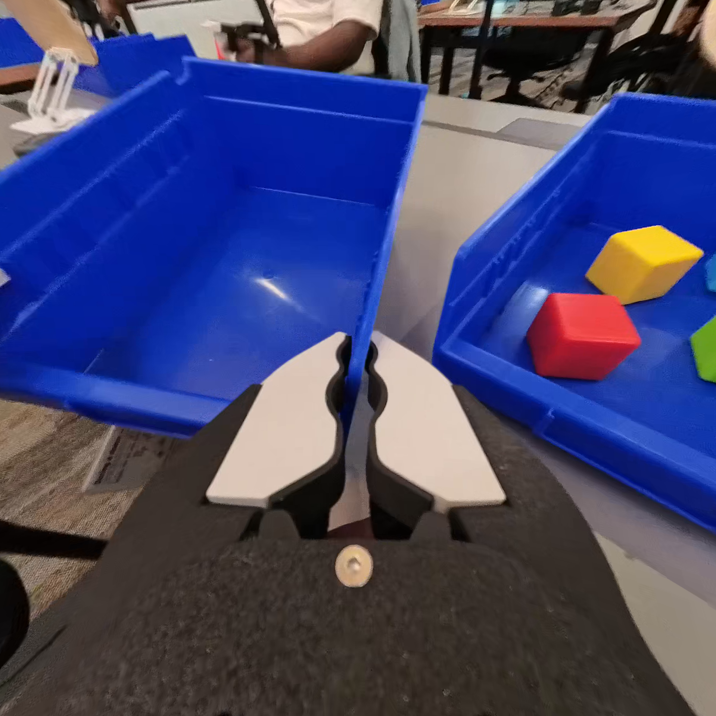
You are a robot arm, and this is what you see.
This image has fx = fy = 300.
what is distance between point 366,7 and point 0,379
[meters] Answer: About 1.263 m, straight-line.
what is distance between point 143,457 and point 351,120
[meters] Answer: About 0.523 m, straight-line.
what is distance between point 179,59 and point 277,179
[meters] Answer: About 1.028 m, straight-line.
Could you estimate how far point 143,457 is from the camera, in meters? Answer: Around 0.461 m.
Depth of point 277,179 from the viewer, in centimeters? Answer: 31.8 cm or so.
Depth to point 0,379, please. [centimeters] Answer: Looks like 13.9 cm.
